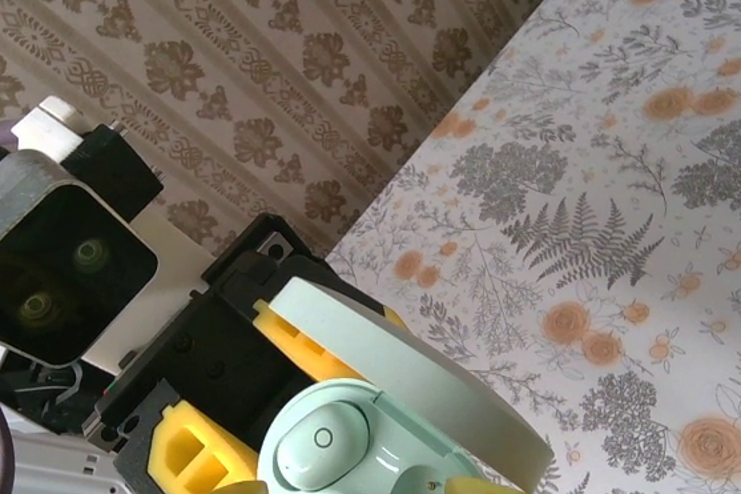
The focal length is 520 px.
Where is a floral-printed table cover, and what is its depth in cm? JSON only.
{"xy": [571, 239], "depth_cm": 49.3}
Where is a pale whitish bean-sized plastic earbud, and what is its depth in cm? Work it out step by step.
Position in the image: (326, 445)
Opposite edges: (282, 476), (363, 418)
Apparent span = √((363 - 282)² + (476 - 418)²) = 100 px
True span ≈ 2.2 cm
Depth = focal length × true span / apparent span = 520 × 2.2 / 100 = 11.4 cm
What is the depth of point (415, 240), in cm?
63.7
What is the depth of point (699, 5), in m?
0.522
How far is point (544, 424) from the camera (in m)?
0.428
